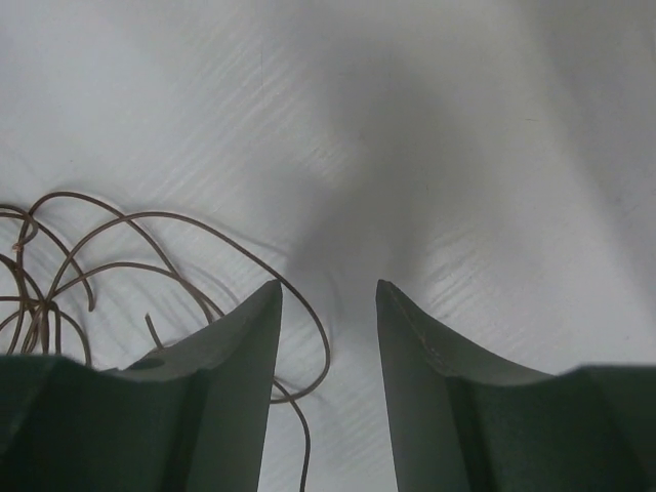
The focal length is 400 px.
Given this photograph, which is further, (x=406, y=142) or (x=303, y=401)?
(x=303, y=401)

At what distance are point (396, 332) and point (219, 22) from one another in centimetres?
12.0

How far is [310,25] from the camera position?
13.6 cm

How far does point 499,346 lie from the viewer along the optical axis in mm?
158

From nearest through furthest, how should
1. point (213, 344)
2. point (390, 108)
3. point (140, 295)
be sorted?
point (213, 344), point (390, 108), point (140, 295)

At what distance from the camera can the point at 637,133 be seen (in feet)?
0.44

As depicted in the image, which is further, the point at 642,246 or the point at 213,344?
the point at 642,246

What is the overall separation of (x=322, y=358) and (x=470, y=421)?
0.11 metres

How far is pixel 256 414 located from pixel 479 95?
0.13 metres

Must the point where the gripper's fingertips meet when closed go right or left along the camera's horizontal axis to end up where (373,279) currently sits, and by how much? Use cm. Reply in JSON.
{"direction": "right", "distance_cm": 1.9}

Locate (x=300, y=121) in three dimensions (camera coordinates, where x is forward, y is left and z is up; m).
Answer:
(0.144, 0.010, 0.047)

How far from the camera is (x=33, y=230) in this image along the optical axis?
163 millimetres

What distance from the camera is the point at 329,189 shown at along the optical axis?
0.15 m

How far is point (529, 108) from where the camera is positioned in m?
0.14

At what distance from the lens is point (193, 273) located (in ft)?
0.53

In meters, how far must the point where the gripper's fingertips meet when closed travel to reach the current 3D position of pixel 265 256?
0.03

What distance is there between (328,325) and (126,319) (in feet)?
0.28

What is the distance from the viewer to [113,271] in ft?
0.54

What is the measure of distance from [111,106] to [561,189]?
16.8cm

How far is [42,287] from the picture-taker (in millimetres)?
169

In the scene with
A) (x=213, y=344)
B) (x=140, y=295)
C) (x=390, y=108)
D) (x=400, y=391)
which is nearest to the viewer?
(x=213, y=344)

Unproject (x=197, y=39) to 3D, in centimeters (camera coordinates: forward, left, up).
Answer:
(14.0, 4.7, 7.5)

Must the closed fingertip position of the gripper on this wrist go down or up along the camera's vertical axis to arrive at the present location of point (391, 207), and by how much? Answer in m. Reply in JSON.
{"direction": "up", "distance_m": 0.034}

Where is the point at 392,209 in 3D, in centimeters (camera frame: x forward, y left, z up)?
(14.9, -2.3, 1.5)

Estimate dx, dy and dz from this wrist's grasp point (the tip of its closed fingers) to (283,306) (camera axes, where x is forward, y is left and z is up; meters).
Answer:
(0.012, 0.017, -0.005)

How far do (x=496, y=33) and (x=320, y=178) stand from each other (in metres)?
0.08
